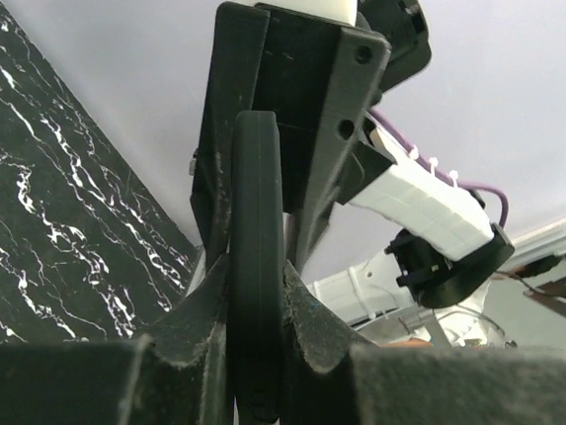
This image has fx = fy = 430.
3D distance between the surface at [506, 48] and the surface at [412, 161]: 398 mm
the surface at [285, 29] or the surface at [412, 161] in front: The surface at [285, 29]
the surface at [466, 46] to the surface at [285, 29] straight line: 568 mm
dist the surface at [339, 228] to the surface at [472, 167]: 259 mm
